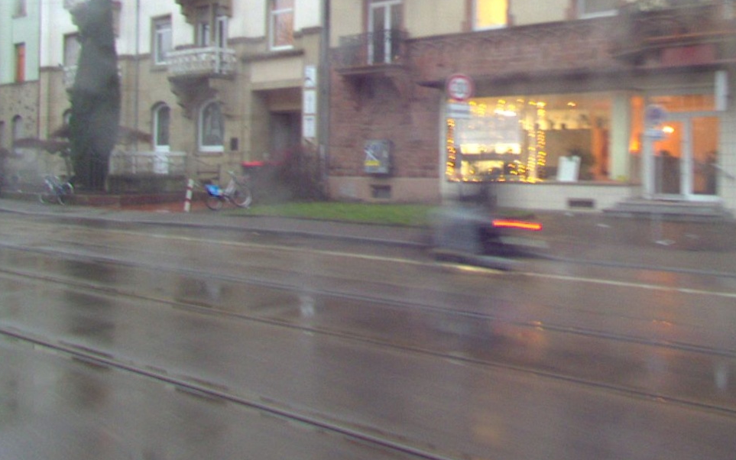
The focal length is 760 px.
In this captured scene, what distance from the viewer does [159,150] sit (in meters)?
33.1

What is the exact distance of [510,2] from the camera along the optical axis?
20888 mm

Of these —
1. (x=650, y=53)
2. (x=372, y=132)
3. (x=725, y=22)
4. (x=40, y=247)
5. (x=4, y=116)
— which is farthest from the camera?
(x=4, y=116)

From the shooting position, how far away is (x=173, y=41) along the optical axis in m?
31.7

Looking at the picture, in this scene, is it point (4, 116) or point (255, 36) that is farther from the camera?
point (4, 116)

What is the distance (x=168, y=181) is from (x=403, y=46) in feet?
38.5

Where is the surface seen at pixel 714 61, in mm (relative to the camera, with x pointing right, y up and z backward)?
(7957, 3722, -16586)

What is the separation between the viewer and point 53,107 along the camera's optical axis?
3837cm

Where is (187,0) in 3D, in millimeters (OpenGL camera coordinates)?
(-7073, 8789, -29928)

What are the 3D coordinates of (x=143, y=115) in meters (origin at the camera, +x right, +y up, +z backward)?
(-9.58, 4.83, -33.42)

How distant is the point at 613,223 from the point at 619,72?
3.64m

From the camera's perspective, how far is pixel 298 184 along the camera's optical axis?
24.7 meters

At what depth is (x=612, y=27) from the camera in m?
18.9

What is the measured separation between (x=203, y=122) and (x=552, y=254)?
2325cm

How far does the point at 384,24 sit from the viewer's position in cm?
2754

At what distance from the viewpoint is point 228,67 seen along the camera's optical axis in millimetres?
32467

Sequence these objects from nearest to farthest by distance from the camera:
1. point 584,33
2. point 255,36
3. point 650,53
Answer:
point 650,53, point 584,33, point 255,36

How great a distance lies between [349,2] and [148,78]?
11876 mm

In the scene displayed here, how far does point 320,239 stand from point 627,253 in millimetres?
6329

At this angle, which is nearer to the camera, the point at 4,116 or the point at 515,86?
the point at 515,86

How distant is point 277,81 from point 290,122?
2.70m

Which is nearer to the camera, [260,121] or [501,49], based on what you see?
[501,49]

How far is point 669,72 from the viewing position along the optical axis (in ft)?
57.8
